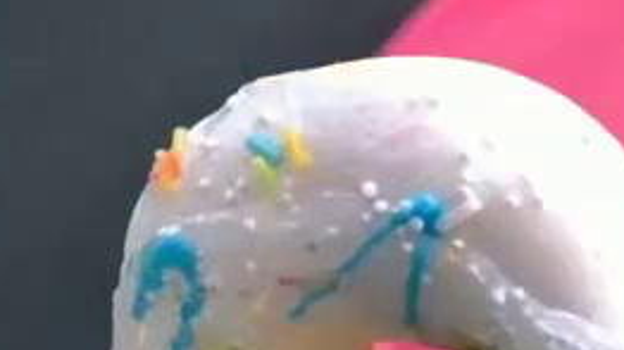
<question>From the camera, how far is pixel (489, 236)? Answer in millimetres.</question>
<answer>roughly 82 millimetres</answer>
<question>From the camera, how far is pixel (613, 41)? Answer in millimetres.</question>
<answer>roughly 205 millimetres</answer>
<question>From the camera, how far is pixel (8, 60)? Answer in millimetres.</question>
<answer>roughly 189 millimetres</answer>
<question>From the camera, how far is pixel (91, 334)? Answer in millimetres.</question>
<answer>roughly 194 millimetres</answer>
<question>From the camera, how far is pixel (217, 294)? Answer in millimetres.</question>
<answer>roughly 95 millimetres</answer>
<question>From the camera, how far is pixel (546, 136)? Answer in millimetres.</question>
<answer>roughly 86 millimetres</answer>
